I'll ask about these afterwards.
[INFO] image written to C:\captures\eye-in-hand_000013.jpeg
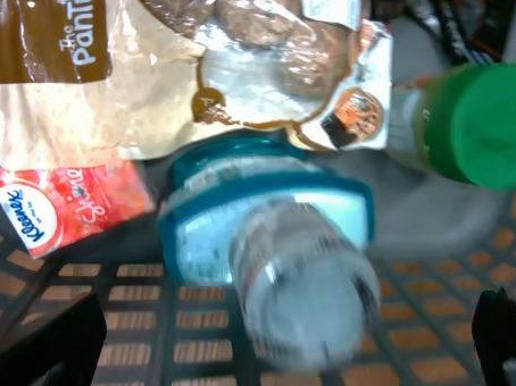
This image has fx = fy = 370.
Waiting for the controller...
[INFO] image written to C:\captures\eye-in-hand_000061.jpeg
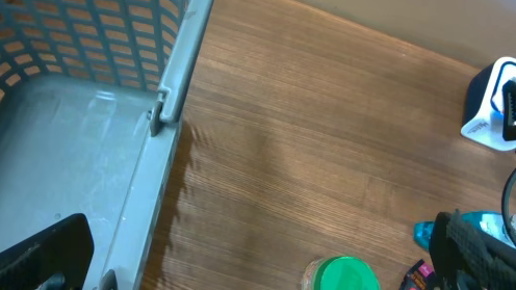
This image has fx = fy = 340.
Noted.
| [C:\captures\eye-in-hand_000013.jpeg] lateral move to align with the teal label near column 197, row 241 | left: 0.03 m |
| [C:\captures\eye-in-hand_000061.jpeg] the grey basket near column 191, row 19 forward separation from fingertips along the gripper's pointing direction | 0.15 m |
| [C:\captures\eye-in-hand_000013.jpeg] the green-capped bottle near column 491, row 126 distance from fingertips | 0.15 m |
